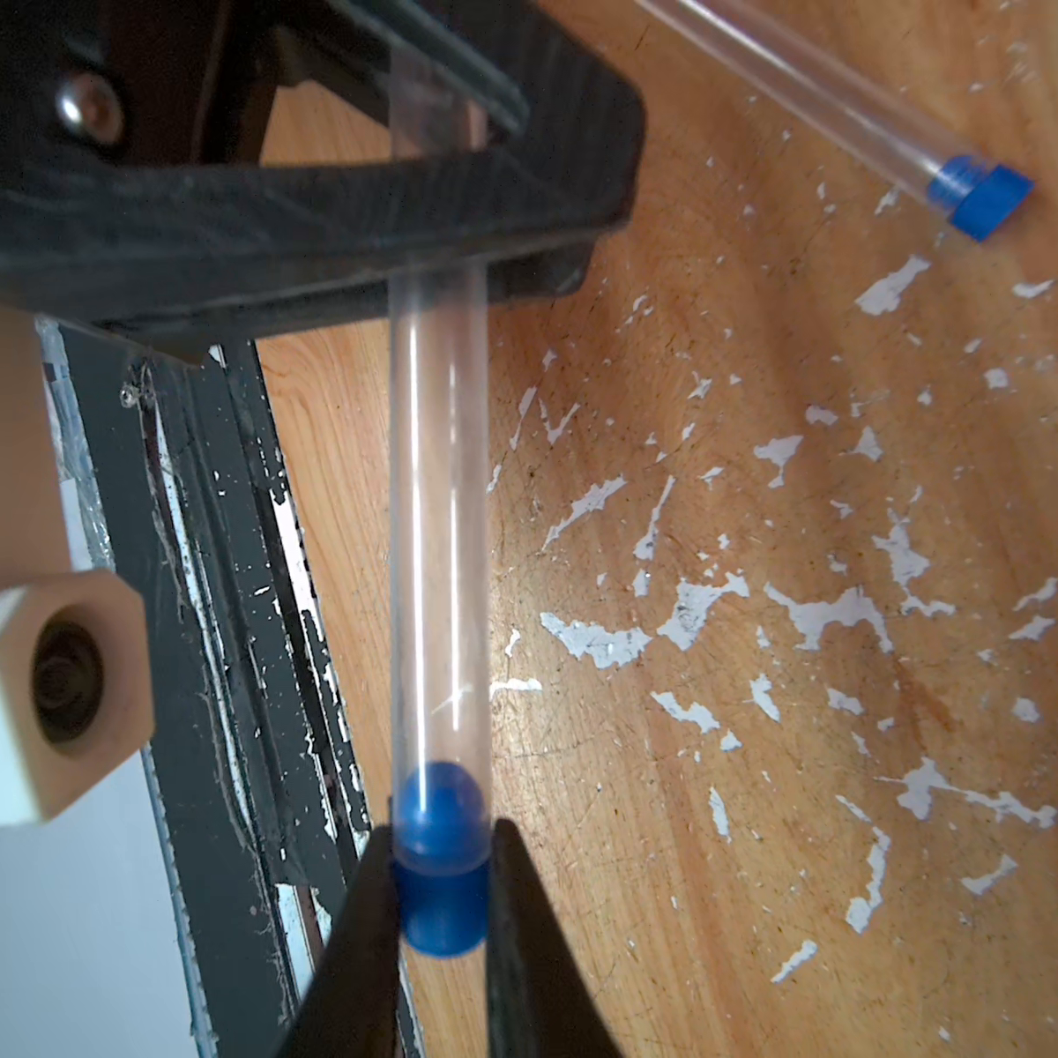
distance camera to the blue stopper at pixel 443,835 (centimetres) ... 8.3
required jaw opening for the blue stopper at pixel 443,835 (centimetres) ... 1.3
